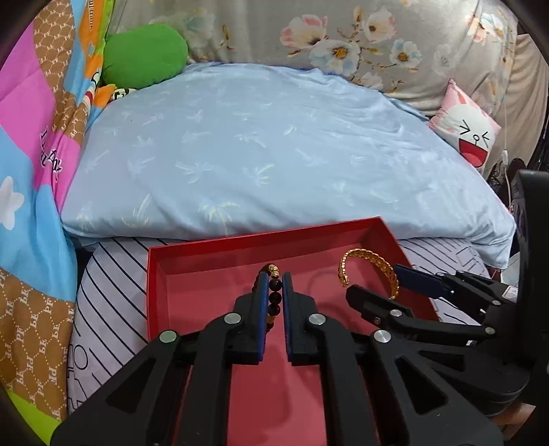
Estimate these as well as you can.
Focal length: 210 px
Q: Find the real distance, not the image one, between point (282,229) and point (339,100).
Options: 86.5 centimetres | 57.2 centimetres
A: 57.2 centimetres
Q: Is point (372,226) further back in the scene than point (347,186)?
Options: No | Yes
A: No
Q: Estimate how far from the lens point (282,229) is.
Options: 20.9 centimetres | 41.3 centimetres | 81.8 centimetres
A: 20.9 centimetres
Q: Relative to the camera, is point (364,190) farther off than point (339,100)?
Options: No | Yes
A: No
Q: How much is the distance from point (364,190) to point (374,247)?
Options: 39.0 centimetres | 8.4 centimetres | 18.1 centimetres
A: 8.4 centimetres
